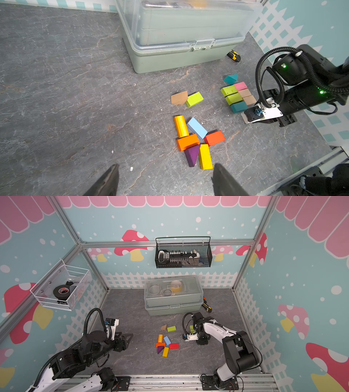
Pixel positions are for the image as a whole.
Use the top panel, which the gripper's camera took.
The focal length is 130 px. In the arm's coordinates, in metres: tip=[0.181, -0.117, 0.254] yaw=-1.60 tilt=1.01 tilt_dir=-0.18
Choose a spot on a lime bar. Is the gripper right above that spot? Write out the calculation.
Lime bar: pixel (194, 99)
Going straight down, the gripper lands at: (140, 178)
Gap right in the picture ≈ 0.153 m
Gap up in the picture ≈ 0.211 m
Picture right, in the arm's axes = (cos(yaw), sin(yaw)) = (cos(-1.60), sin(-1.60)) = (-0.029, -1.000)
Picture up, in the arm's axes = (-sin(yaw), cos(yaw)) = (1.000, -0.029)
Move = gap right · picture right + gap up · picture up = 0.153 · (-0.029, -1.000) + 0.211 · (1.000, -0.029) = (0.207, -0.159) m
Goal = tip + move = (0.181, -0.117) + (0.207, -0.159) = (0.388, -0.276) m
Distance to move = √(0.207² + (-0.159)²) = 0.261 m
Lined up (within 0.02 m)? 0.261 ≥ 0.02, so no
